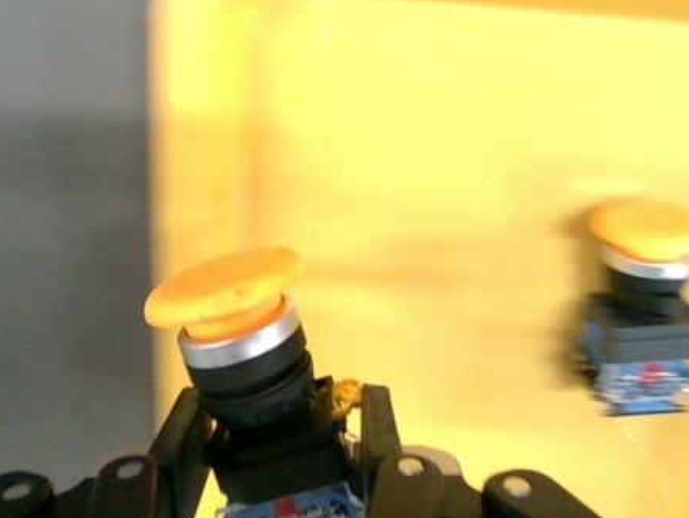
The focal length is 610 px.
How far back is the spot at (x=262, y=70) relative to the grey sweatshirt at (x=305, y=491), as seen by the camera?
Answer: not found
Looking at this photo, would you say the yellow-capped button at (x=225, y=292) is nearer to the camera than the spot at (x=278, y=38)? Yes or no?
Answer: yes
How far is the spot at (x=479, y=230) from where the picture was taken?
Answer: 24.1 cm
